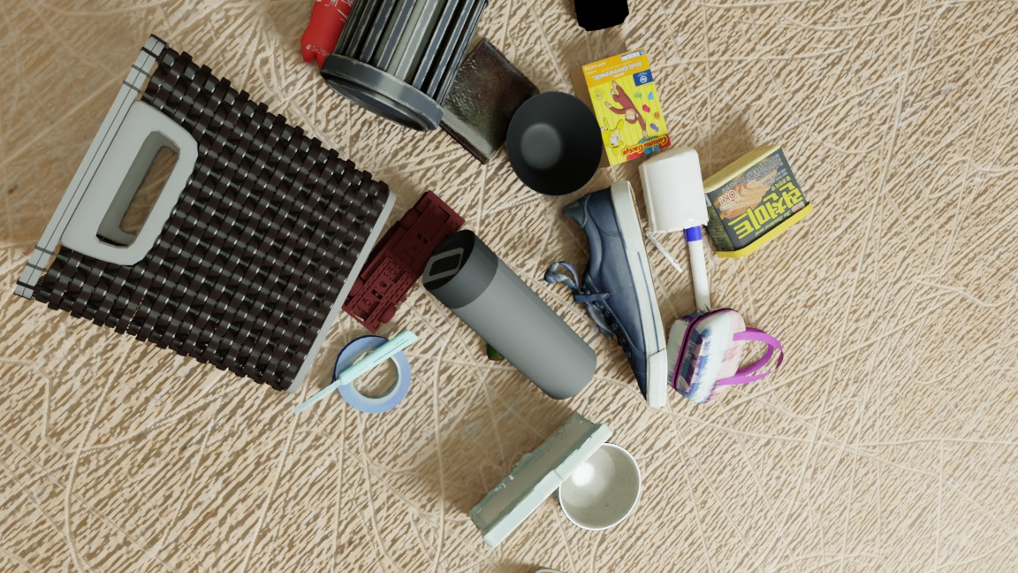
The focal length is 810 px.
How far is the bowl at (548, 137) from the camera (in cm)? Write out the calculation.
Edge pixels: (554, 91), (554, 196)
Real size ~ 12.9 cm
Size in pixels = 196 - 91 = 105 px
Depth = focal length * real size / size in pixels = 810 * 12.9 / 105 = 99.5 cm
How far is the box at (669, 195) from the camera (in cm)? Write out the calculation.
Edge pixels: (668, 148), (681, 231)
Real size ~ 10.7 cm
Size in pixels = sqrt((681 - 668)**2 + (231 - 148)**2) = 84 px
Depth = focal length * real size / size in pixels = 810 * 10.7 / 84 = 103.2 cm
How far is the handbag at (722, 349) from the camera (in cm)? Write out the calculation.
Edge pixels: (667, 354), (783, 354)
Real size ~ 15.8 cm
Size in pixels = 783 - 667 = 116 px
Depth = focal length * real size / size in pixels = 810 * 15.8 / 116 = 110.3 cm
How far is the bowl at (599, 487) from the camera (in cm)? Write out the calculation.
Edge pixels: (569, 520), (635, 460)
Real size ~ 11.6 cm
Size in pixels = sqrt((635 - 569)**2 + (520 - 460)**2) = 89 px
Depth = focal length * real size / size in pixels = 810 * 11.6 / 89 = 105.6 cm
